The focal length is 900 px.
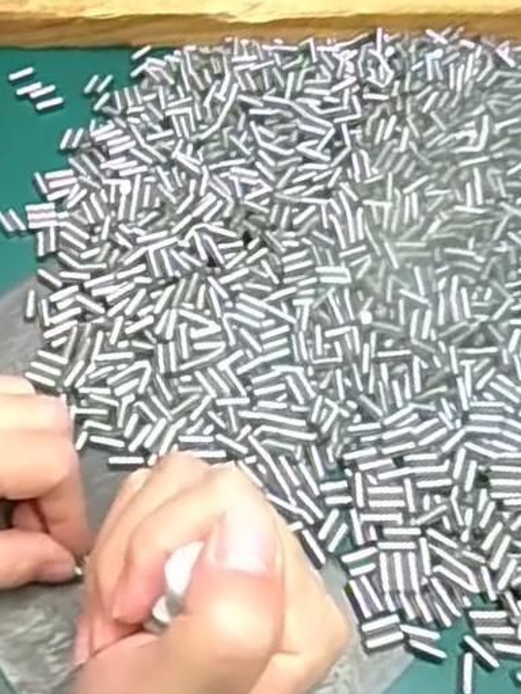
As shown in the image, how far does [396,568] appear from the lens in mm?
333

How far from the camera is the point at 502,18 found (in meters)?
0.46

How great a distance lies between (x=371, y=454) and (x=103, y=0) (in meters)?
0.26

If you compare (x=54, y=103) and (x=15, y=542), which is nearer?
(x=15, y=542)

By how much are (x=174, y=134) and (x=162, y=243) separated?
66 millimetres

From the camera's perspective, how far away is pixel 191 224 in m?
0.39

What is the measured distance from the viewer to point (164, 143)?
409 mm

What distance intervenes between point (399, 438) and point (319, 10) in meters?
0.23

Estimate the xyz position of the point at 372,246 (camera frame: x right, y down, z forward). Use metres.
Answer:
(0.047, -0.044, 0.391)

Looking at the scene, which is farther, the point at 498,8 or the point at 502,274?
the point at 498,8

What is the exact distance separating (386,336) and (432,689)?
0.414 ft

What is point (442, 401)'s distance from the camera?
1.187 ft

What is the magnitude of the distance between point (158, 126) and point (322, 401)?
0.15m

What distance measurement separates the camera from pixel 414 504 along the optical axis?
0.34 m

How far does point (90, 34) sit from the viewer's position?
0.44 meters

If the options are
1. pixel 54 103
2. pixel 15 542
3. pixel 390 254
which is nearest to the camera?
pixel 15 542

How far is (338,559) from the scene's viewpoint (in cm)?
33.4

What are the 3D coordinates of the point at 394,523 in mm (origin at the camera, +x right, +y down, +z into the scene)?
(47, 62, 340)

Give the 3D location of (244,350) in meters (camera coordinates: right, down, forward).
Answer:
(-0.007, 0.000, 0.367)

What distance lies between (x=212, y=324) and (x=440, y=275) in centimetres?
9.6

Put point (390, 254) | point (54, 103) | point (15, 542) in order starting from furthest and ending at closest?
point (54, 103), point (390, 254), point (15, 542)

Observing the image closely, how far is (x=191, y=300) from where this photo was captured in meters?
0.38
